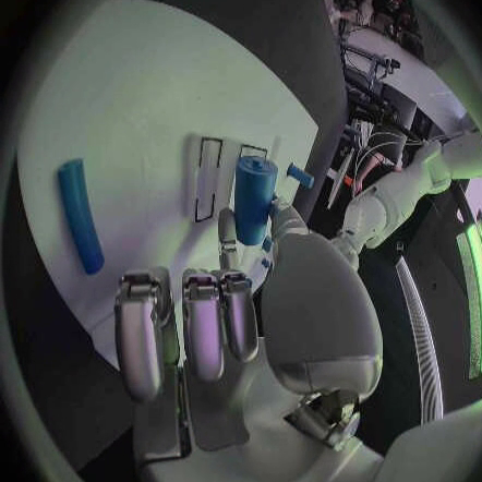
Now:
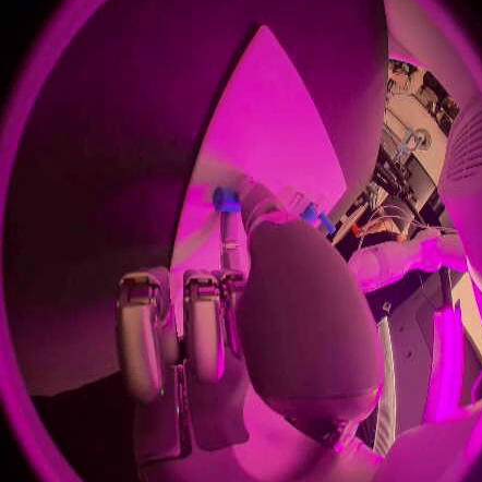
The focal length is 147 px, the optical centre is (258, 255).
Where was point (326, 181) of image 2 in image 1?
[274, 116]
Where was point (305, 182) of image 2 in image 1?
[229, 123]
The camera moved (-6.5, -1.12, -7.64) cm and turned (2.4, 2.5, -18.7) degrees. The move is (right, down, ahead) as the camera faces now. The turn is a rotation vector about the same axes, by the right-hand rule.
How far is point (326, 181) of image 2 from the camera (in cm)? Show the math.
In image 1: (274, 116)
Lens distortion: too large to triangulate
Depth ≈ 22.7 cm
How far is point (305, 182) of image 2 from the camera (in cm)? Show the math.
In image 1: (229, 123)
Lens distortion: too large to triangulate
Depth ≈ 18.7 cm
